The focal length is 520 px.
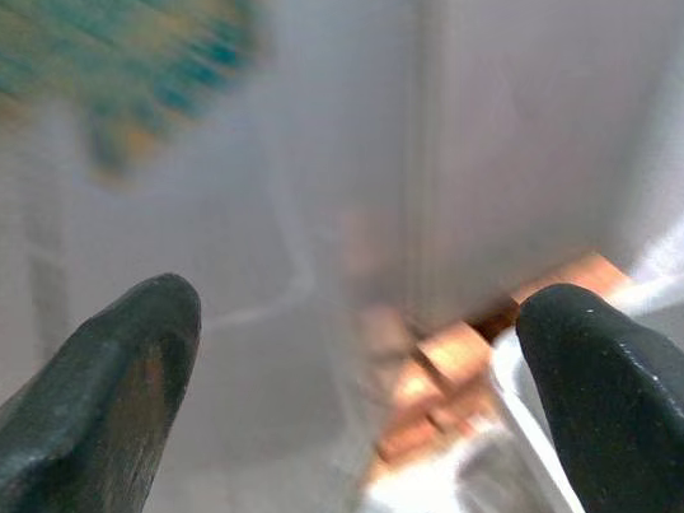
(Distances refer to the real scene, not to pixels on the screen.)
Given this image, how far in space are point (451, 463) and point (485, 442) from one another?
0.07 m

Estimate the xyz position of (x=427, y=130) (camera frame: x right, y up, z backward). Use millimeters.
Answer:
(91, 134, -560)

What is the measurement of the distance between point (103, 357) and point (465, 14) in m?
0.51

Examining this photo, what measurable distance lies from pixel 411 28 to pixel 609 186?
1.717 ft

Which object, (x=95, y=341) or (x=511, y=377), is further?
(x=511, y=377)

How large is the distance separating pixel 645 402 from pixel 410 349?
0.79 m

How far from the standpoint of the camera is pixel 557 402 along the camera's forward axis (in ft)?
0.29

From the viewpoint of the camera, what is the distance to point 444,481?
0.88 m

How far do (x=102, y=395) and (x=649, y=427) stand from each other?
0.07 meters

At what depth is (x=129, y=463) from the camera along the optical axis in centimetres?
6.7

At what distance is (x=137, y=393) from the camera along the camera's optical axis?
6.8cm

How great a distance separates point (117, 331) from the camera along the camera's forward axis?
7.2 centimetres

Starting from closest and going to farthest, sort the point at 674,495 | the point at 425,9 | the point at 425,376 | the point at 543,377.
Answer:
the point at 674,495
the point at 543,377
the point at 425,9
the point at 425,376

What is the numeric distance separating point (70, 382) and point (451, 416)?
35.80 inches

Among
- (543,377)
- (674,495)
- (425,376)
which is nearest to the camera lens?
(674,495)

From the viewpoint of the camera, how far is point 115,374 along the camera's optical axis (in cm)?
6.3

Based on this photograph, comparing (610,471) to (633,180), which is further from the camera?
(633,180)

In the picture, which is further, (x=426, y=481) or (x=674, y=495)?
(x=426, y=481)

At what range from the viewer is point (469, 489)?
0.87 m

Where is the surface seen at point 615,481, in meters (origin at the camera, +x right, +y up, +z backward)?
(0.037, -0.031, -0.071)

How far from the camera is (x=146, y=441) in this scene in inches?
2.83

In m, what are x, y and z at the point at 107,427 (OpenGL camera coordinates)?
(-0.028, -0.020, -0.060)

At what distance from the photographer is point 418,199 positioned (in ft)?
2.04
